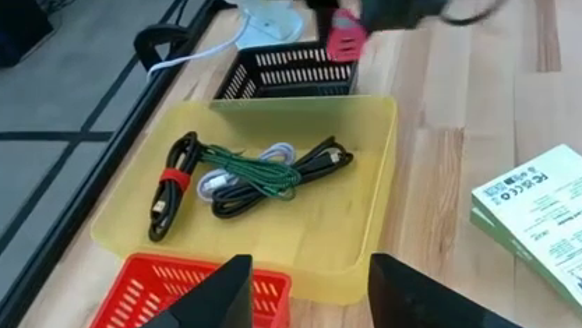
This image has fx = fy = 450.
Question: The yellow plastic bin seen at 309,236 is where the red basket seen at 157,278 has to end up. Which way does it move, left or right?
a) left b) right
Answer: b

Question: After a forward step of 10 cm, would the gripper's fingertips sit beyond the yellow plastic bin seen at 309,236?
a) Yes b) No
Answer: b

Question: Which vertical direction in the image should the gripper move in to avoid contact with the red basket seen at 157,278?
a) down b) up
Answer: b

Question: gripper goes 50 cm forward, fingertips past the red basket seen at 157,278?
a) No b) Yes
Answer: b

